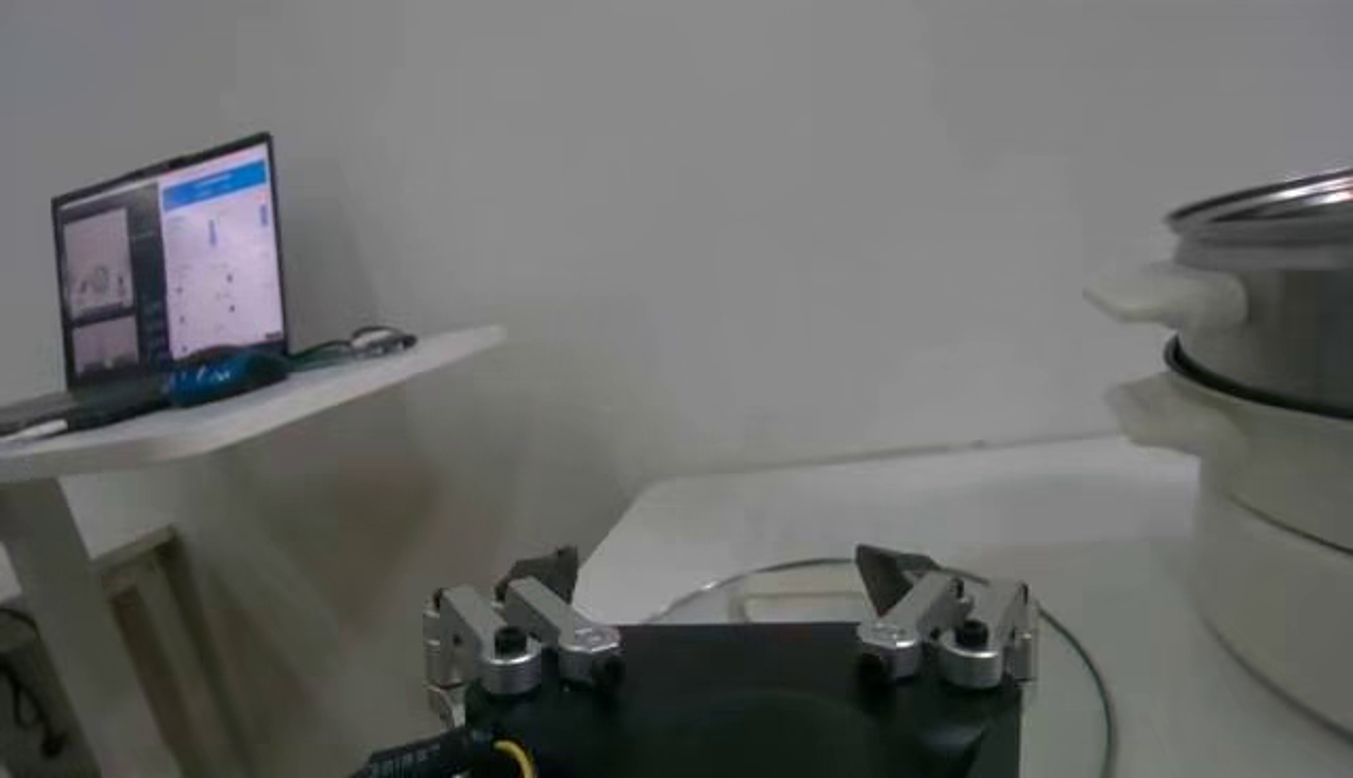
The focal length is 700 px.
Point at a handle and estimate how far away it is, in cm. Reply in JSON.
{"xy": [1187, 299], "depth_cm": 29.4}
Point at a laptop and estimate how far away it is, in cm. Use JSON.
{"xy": [165, 233], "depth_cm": 80.6}
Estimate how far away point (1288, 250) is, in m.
0.259
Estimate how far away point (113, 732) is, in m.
0.758
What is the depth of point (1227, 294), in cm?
28.5
